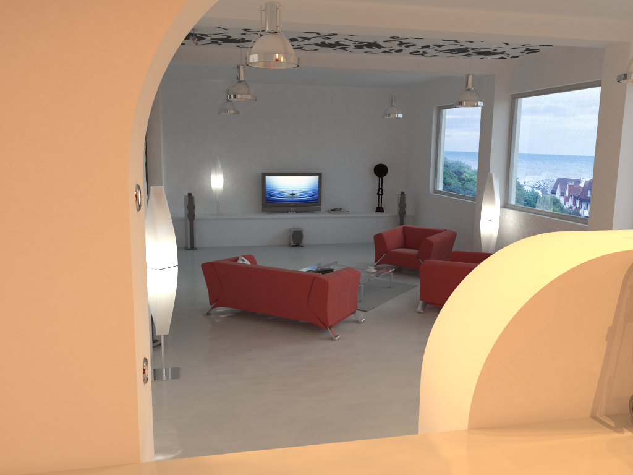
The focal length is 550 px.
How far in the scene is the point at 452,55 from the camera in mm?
8142

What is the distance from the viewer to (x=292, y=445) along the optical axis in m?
4.00

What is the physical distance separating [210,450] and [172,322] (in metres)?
3.03

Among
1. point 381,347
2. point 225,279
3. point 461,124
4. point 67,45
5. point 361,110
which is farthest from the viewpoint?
point 361,110

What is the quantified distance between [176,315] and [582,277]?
563 cm

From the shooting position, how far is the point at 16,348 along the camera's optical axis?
1.86 m

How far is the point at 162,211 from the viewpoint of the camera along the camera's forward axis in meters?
4.90

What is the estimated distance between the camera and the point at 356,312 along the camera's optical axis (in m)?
6.86

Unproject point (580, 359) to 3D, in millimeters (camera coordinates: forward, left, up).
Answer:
(2334, -1122, -517)

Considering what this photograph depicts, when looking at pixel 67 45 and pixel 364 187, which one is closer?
pixel 67 45

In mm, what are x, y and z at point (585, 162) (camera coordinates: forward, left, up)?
(7110, -3492, 966)

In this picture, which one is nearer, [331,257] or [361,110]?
[331,257]

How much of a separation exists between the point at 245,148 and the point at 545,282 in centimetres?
1050

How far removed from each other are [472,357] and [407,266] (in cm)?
698

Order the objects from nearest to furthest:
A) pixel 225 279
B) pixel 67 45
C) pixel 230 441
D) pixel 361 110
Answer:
pixel 67 45 → pixel 230 441 → pixel 225 279 → pixel 361 110

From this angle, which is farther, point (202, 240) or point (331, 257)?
point (202, 240)

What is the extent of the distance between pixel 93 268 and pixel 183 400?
312 cm

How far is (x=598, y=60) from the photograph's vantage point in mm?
6658

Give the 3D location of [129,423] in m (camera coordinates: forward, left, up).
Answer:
(1.98, 0.67, -0.67)

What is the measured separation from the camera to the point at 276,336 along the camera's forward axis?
6293mm

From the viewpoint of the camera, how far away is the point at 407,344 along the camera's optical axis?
239 inches

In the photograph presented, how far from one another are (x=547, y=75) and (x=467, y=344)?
644 cm

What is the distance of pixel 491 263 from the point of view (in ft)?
8.73
